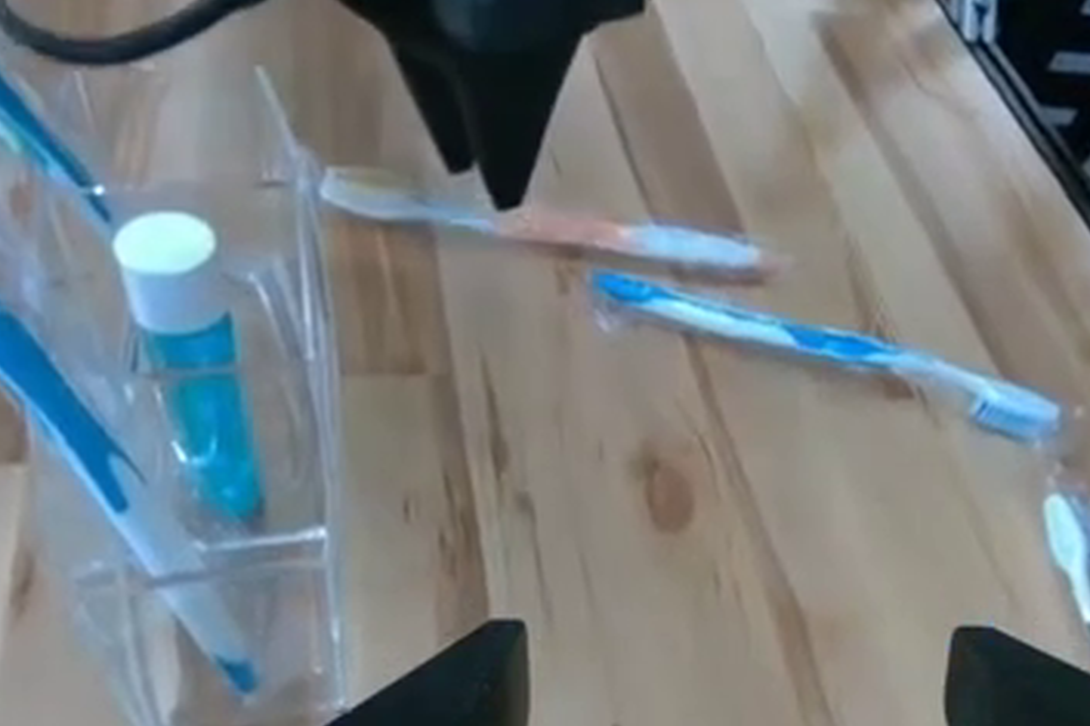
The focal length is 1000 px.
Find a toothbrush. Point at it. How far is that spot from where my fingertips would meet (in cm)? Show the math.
Where the fingertips would meet: pixel (747, 686), depth ≈ 11.0 cm
Toothbrush: pixel (1014, 412), depth ≈ 38.3 cm
Ahead = object depth - fingertip depth = 38.3 - 11.0 = 27.3 cm
Right of the fingertips ≈ 12.8 cm
Down from the fingertips ≈ -5.7 cm
Distance = sqrt(ahead^2 + right^2 + down^2) = sqrt(27.3^2 + 12.8^2 + (-5.7)^2) = 30.7 cm
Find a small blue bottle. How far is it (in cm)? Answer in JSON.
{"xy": [165, 242], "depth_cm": 23.5}
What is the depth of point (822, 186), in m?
0.464
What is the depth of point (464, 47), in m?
0.272
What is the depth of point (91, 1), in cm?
43.6
